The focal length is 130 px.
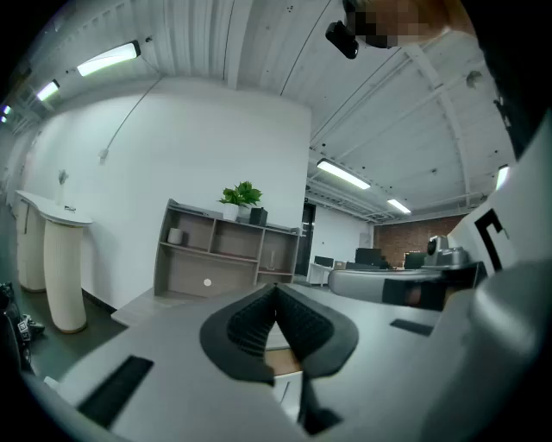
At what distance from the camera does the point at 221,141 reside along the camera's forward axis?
0.941 metres

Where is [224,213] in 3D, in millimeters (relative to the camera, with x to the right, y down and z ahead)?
(-309, -44, 773)

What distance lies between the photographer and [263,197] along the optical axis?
99.1 centimetres

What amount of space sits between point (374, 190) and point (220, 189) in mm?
3459

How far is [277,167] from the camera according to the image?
106.2 centimetres

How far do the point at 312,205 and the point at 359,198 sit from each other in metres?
1.509

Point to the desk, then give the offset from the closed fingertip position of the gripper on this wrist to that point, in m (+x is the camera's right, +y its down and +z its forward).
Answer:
(164, 302), offset (-0.639, 0.415, 0.426)

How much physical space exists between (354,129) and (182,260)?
253.2 centimetres

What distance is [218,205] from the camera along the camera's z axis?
0.882 metres

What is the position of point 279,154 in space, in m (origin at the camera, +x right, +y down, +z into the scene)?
(0.038, -0.588, 1.087)

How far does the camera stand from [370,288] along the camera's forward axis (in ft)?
0.295

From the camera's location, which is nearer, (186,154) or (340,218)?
(186,154)

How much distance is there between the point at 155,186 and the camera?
75.3 centimetres

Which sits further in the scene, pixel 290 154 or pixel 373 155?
pixel 373 155

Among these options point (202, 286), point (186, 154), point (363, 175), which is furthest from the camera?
point (363, 175)

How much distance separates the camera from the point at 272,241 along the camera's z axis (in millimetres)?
969

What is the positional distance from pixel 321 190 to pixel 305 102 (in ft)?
7.728

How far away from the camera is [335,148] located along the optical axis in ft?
6.547
